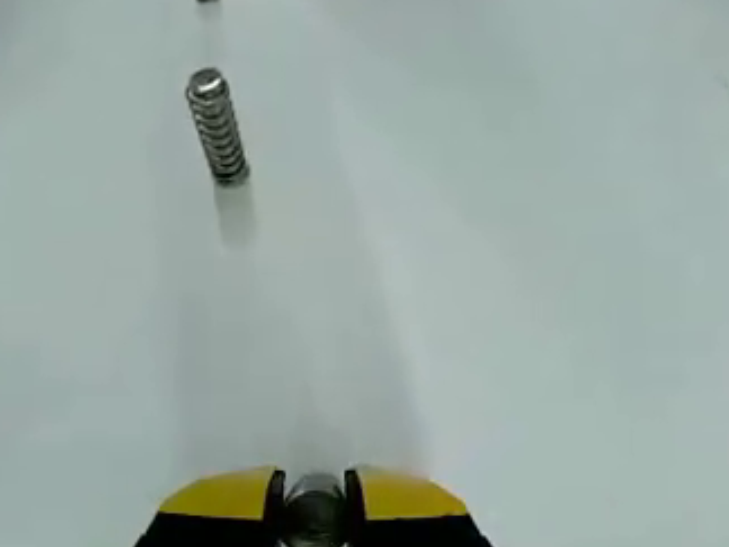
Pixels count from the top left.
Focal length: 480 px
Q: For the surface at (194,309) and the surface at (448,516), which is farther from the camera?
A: My answer is the surface at (194,309).
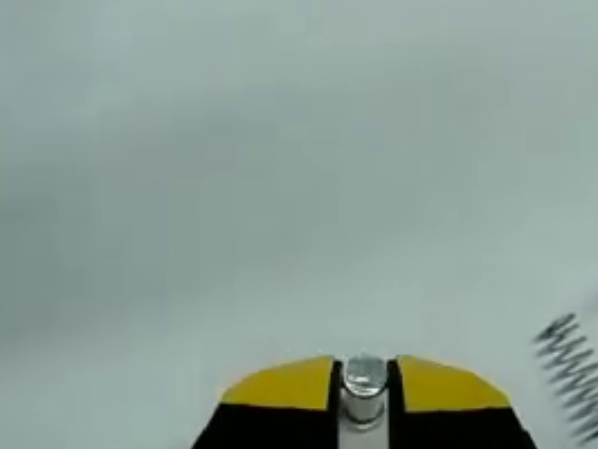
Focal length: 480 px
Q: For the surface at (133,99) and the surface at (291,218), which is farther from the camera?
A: My answer is the surface at (133,99).
